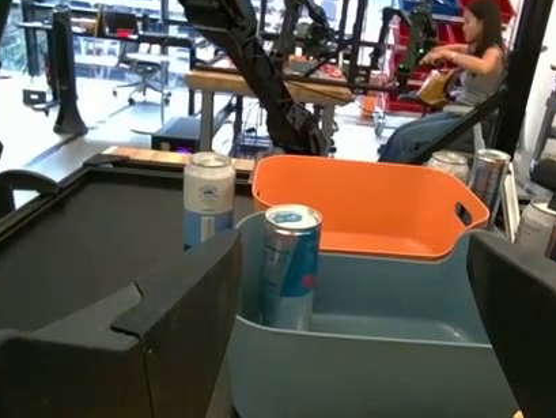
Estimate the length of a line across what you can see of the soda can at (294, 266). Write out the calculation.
Actual size ≈ 4.9 cm
Endpoints: (264, 265), (317, 268)
Size in pixels = √((317 − 264)² + (268 − 265)²) = 53 px
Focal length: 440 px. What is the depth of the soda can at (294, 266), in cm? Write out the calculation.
Depth = focal length × actual size ÷ size in pixels = 440 × 4.9 ÷ 53 = 40.7 cm
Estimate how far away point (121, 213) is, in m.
0.672
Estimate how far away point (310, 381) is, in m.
0.305
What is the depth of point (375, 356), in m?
0.291
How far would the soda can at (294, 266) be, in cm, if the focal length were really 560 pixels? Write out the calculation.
Depth = focal length × actual size ÷ size in pixels = 560 × 4.9 ÷ 53 = 51.8 cm
